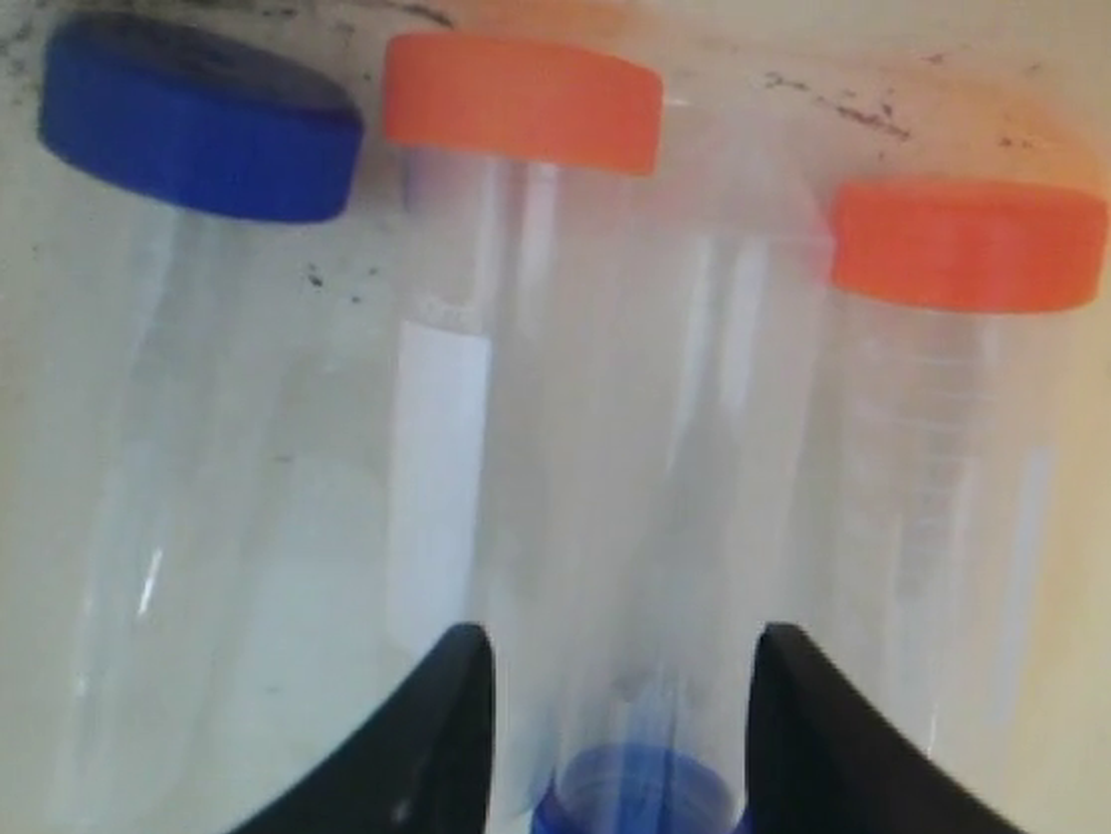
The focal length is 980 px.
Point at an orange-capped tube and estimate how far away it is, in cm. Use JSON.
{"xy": [962, 273], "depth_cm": 12.3}
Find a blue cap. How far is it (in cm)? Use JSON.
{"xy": [188, 118], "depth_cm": 10.5}
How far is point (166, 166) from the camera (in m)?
0.107
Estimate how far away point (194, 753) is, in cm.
16.1
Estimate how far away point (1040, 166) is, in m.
0.136
